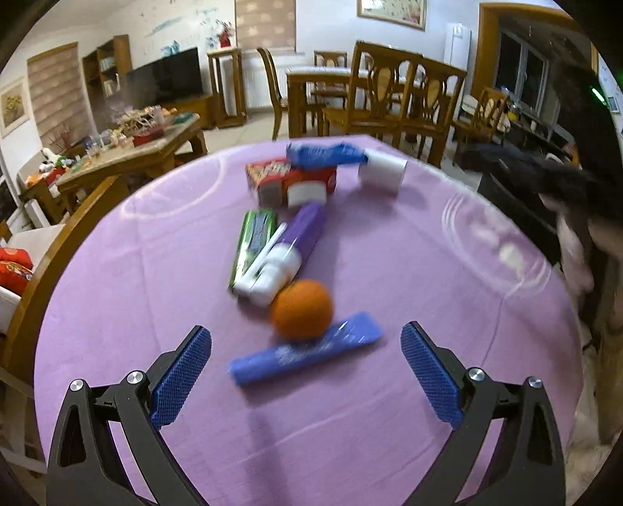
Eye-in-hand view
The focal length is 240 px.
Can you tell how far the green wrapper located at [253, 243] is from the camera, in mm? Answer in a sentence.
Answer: From the viewpoint of this photo, the green wrapper located at [253, 243] is 178 millimetres away.
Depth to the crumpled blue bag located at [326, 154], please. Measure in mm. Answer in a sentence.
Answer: The camera is separated from the crumpled blue bag located at [326, 154] by 209 millimetres.
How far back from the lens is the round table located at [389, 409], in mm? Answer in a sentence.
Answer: The range from the camera to the round table located at [389, 409] is 114 millimetres.
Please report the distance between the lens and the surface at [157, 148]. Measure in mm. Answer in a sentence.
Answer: In this image, the depth of the surface at [157, 148] is roughly 1182 millimetres.
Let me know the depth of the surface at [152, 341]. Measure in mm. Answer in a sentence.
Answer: From the lens, the surface at [152, 341] is about 144 millimetres away.
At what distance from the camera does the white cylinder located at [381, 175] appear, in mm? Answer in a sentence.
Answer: From the viewpoint of this photo, the white cylinder located at [381, 175] is 235 millimetres away.
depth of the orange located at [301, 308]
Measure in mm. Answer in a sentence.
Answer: In this image, the depth of the orange located at [301, 308] is roughly 126 millimetres.
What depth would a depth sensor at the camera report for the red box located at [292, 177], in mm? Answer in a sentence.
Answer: The red box located at [292, 177] is at a depth of 212 millimetres.
